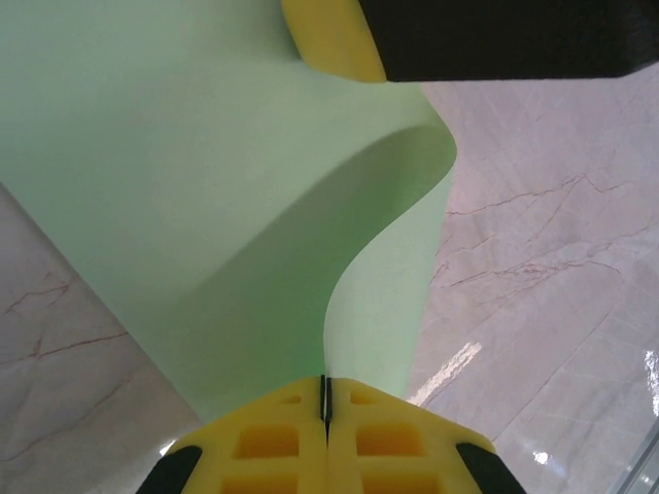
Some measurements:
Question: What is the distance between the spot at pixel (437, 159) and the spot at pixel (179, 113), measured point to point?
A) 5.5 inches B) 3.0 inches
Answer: B

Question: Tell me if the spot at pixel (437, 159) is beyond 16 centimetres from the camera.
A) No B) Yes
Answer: A

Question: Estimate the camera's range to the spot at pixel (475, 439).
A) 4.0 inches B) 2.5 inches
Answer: B

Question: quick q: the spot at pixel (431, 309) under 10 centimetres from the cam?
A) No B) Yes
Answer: A

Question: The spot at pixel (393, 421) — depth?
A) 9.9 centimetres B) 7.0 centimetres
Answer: B

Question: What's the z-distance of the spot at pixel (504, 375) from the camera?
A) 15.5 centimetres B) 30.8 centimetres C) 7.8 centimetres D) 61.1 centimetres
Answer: A

